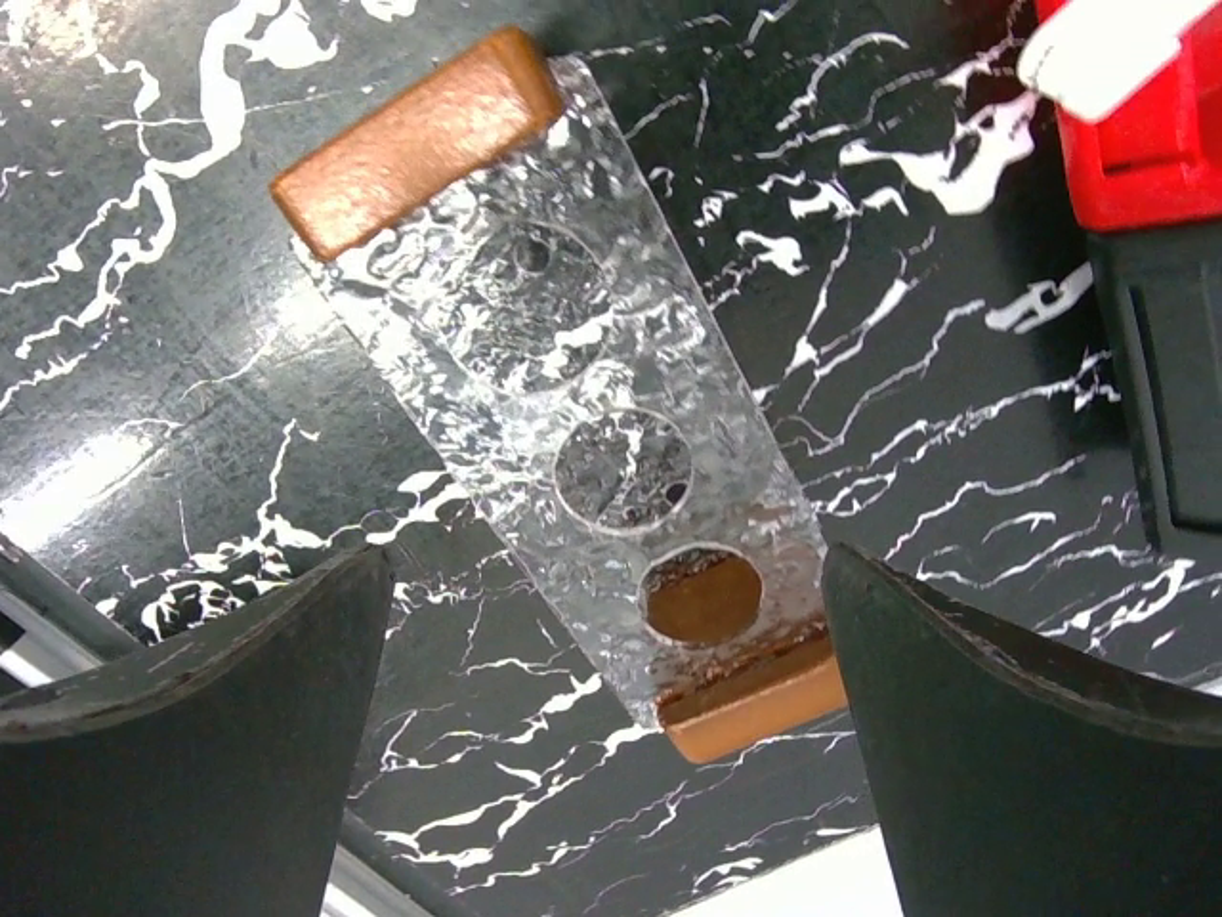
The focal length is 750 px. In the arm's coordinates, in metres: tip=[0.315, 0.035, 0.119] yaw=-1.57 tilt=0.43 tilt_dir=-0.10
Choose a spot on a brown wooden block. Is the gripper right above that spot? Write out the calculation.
Brown wooden block: at (493, 96)
Where the gripper would land: (603, 468)
Error right in the picture: about -0.020 m
Error up in the picture: about 0.085 m
Picture right, in the arm's axes = (cos(yaw), sin(yaw)) = (cos(-1.57), sin(-1.57)) = (0.001, -1.000)
Picture up, in the arm's axes = (-sin(yaw), cos(yaw)) = (1.000, 0.001)
Move = error right * picture right + error up * picture up = -0.020 * (0.001, -1.000) + 0.085 * (1.000, 0.001) = (0.085, 0.020) m
Target = tip + move = (0.315, 0.035) + (0.085, 0.020) = (0.400, 0.055) m
Distance to move = sqrt(0.085^2 + 0.020^2) = 0.087 m
Lined up (within 0.02 m)? 0.087 >= 0.02, so no
